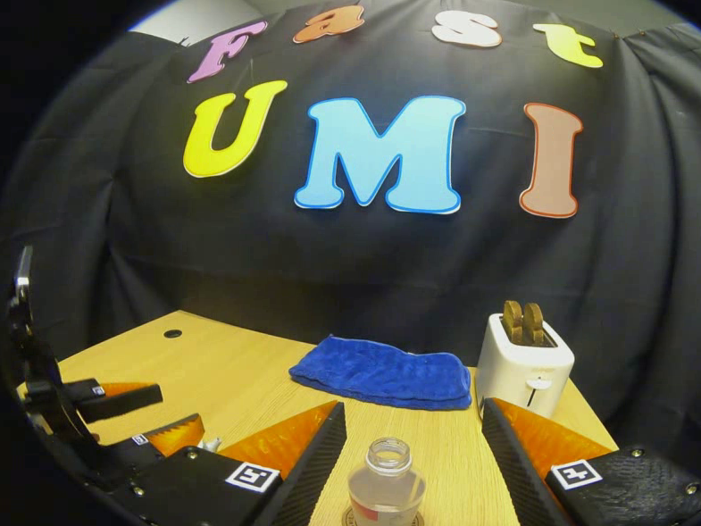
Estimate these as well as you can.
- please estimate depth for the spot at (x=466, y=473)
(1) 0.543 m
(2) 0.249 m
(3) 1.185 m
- 2
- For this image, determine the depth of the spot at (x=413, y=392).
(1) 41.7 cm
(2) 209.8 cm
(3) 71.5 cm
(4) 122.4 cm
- 1
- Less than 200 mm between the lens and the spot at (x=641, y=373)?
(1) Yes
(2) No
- 2
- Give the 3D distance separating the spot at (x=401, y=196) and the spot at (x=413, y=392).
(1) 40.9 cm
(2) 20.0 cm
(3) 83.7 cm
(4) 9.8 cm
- 1
